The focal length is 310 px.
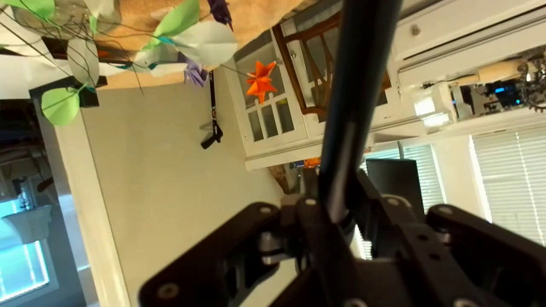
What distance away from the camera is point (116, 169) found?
170.7 cm

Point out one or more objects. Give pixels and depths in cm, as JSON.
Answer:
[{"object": "black stick", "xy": [358, 85], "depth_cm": 11.9}]

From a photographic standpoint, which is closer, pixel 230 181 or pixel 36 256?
pixel 230 181

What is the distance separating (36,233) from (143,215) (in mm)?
1877

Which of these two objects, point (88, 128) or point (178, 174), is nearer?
point (88, 128)

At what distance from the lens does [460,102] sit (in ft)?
7.136

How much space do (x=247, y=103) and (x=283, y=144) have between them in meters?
0.520

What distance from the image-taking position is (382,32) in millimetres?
109

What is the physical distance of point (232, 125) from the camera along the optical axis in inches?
108.76

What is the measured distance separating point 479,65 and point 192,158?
75.47 inches

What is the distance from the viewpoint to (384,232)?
11.0 cm

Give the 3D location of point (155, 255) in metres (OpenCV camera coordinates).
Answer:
(-0.700, 0.585, 1.820)

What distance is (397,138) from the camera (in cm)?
233.8

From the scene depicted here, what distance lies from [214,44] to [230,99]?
2.526 meters

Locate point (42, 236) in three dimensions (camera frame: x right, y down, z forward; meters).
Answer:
(-2.187, 0.766, 2.947)

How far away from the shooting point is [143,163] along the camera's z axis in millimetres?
1870

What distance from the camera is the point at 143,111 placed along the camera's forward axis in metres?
1.939

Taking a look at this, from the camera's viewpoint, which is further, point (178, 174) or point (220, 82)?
point (220, 82)
